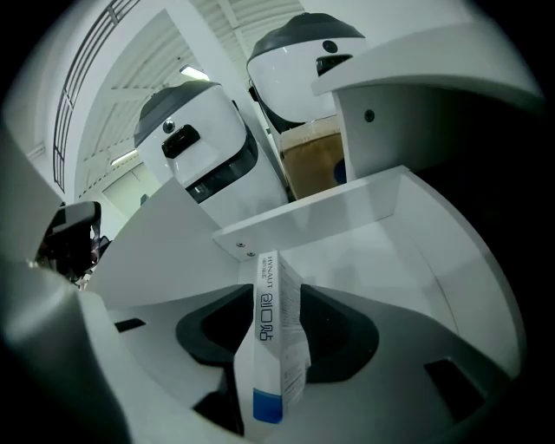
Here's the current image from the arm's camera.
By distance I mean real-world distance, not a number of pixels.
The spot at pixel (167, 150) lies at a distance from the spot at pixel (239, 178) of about 33 cm.
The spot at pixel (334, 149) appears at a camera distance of 22 cm.
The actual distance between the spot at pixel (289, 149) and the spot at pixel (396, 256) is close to 26 cm.
